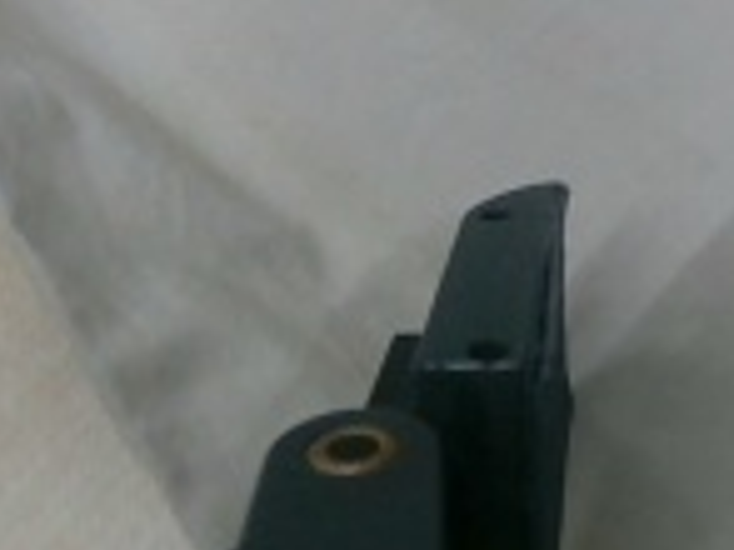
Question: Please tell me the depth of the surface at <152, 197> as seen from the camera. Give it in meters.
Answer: 0.114m

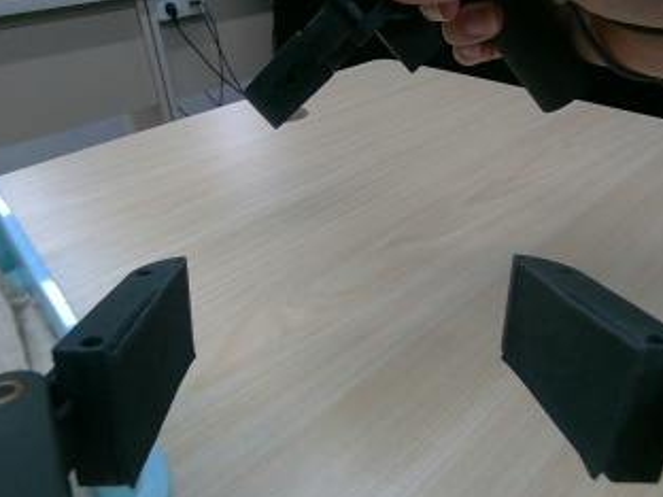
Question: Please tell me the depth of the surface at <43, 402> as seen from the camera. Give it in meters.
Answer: 0.058m

